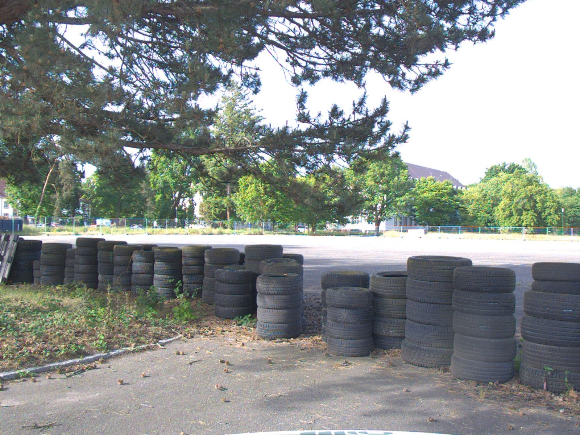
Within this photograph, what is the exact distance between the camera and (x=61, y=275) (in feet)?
45.9

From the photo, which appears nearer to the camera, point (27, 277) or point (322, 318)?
point (322, 318)

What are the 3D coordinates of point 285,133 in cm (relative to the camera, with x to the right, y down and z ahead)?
(-8, -149, 1097)

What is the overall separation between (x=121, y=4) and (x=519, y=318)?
4.81 m

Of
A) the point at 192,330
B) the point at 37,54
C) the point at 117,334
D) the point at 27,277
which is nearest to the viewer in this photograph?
the point at 37,54

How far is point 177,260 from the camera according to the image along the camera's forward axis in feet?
38.0

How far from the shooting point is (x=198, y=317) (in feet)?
30.2

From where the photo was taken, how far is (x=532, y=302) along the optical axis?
18.8ft

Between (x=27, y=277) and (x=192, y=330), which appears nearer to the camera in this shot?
(x=192, y=330)

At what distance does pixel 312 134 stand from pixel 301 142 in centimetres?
26

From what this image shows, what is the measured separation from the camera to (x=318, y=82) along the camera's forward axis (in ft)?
37.7

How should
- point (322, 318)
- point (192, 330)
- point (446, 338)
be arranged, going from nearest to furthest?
1. point (446, 338)
2. point (192, 330)
3. point (322, 318)

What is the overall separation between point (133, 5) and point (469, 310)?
4303 mm

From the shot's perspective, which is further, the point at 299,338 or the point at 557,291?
the point at 299,338

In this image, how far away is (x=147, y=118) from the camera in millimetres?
12130

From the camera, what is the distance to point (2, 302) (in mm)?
9404

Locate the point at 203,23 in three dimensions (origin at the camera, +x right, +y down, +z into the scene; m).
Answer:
(-0.56, -1.19, 3.79)

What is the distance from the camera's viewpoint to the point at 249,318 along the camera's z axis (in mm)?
9059

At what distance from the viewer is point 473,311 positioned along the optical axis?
19.2 feet

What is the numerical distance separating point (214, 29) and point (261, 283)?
466 cm

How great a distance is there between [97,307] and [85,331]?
240cm

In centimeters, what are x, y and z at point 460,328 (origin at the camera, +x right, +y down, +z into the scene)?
(179, 111, 608)

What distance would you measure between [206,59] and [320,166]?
265 inches
